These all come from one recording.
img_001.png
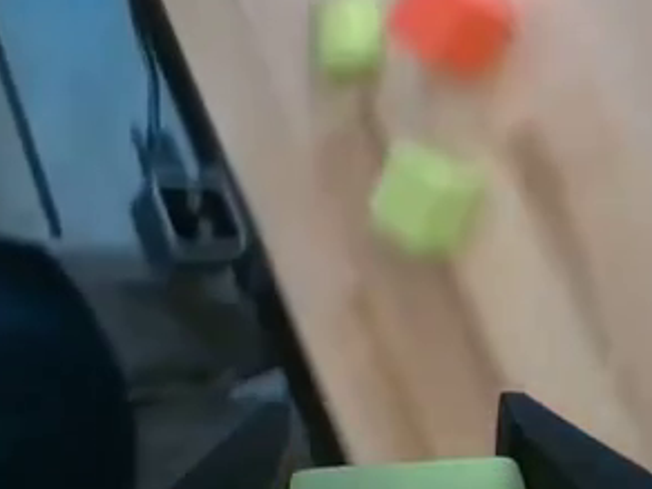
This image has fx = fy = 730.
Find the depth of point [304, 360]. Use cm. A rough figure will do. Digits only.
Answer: 36
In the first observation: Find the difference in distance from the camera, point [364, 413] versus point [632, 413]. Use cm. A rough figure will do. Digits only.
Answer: 8
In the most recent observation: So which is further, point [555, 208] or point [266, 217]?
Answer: point [266, 217]
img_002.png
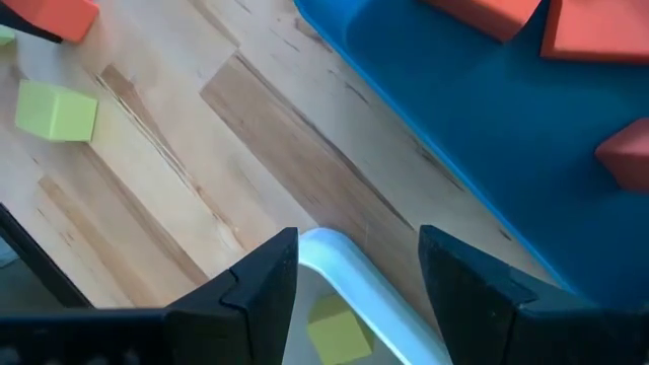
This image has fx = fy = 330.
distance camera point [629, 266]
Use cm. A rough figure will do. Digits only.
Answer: 19
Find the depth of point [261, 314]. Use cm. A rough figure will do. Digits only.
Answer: 7
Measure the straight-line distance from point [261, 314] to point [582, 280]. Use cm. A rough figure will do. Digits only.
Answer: 21
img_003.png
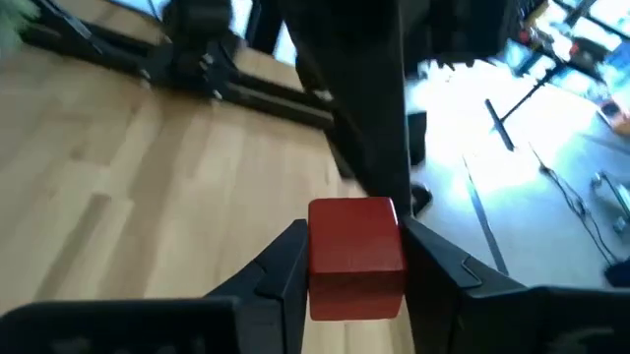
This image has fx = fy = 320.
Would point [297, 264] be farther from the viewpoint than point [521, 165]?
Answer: no
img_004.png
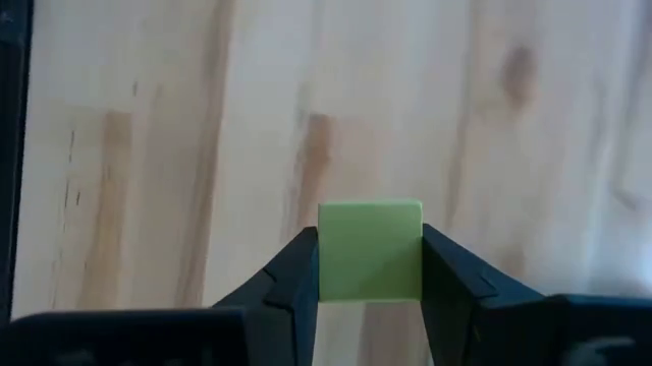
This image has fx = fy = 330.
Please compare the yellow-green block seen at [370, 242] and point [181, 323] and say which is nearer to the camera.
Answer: point [181, 323]
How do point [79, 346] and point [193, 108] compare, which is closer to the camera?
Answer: point [79, 346]
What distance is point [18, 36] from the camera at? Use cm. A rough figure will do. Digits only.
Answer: 15
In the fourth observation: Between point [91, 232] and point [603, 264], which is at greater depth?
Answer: point [603, 264]
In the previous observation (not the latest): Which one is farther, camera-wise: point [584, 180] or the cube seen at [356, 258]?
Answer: point [584, 180]
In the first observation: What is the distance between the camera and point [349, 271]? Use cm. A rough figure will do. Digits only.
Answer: 34
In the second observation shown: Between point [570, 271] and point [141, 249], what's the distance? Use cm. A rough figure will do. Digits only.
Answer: 29
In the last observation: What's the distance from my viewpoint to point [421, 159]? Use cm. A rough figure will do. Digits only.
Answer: 18
